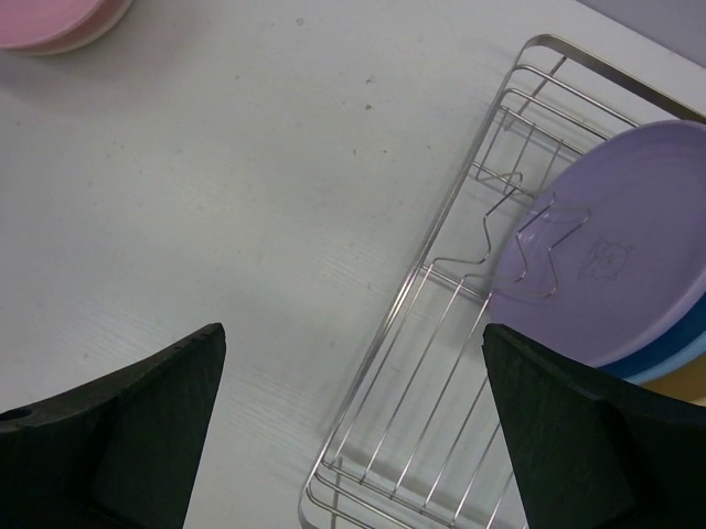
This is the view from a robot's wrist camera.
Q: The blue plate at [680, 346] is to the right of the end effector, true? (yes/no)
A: Yes
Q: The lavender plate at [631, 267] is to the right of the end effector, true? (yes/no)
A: Yes
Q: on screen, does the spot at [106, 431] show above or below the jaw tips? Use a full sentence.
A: In the frame, the spot at [106, 431] is below the jaw tips.
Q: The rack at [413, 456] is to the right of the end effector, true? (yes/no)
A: Yes
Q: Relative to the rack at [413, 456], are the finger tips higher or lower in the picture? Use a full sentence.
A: In the picture, the finger tips appear higher than the rack at [413, 456].
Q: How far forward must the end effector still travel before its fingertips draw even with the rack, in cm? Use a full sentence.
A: The approach-axis offset between the TCP and the rack is 5.2 centimeters.
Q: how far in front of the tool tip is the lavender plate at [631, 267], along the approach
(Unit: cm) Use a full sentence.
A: Counting only the direction the gripper points, the lavender plate at [631, 267] is ahead of the jaw tips by 10.7 centimeters.
